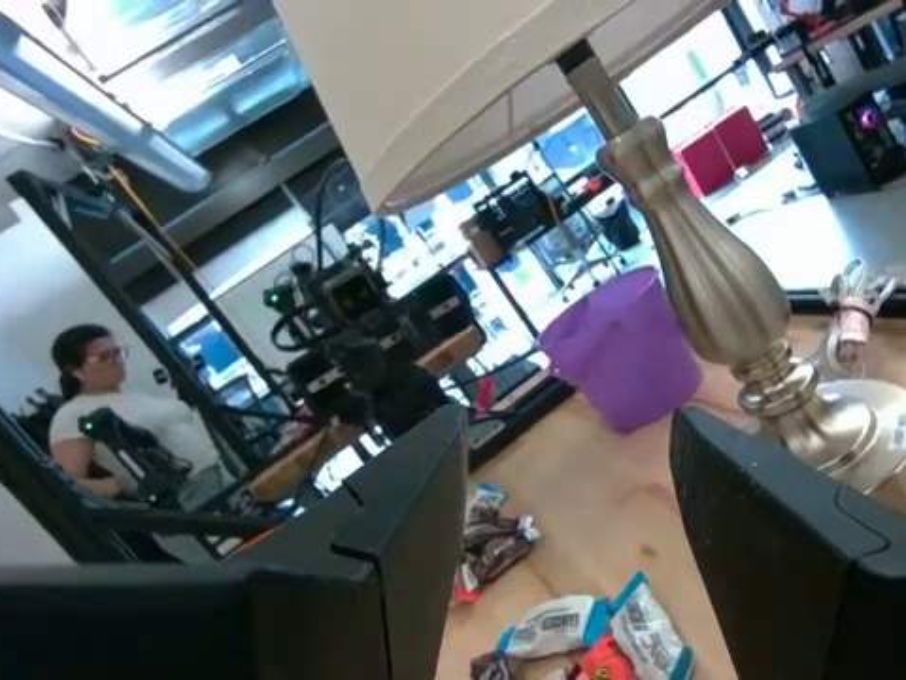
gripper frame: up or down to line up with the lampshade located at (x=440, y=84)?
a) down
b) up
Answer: b)
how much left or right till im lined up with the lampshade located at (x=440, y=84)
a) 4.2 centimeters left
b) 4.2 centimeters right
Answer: a)
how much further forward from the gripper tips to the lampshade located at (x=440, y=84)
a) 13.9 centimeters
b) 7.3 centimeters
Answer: a)
